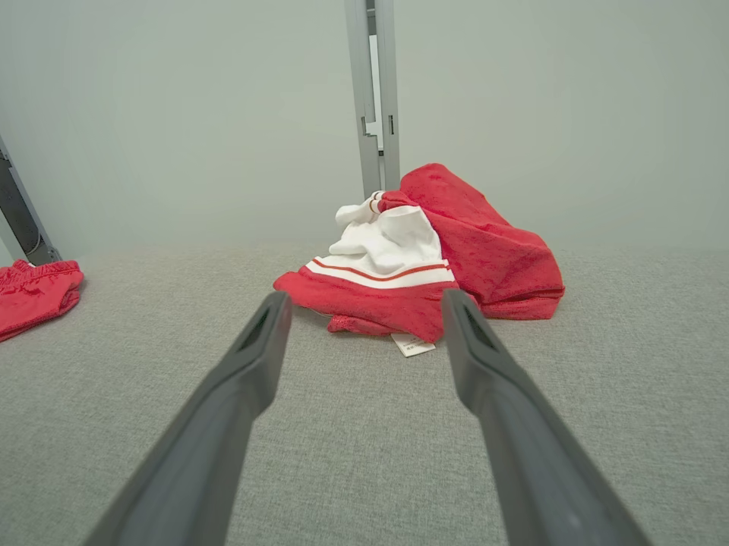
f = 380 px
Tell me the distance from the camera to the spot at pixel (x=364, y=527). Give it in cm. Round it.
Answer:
About 20cm.
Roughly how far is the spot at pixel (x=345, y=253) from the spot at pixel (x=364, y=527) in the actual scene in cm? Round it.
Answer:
That's roughly 22cm.
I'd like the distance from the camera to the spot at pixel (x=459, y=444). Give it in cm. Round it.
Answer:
23cm.
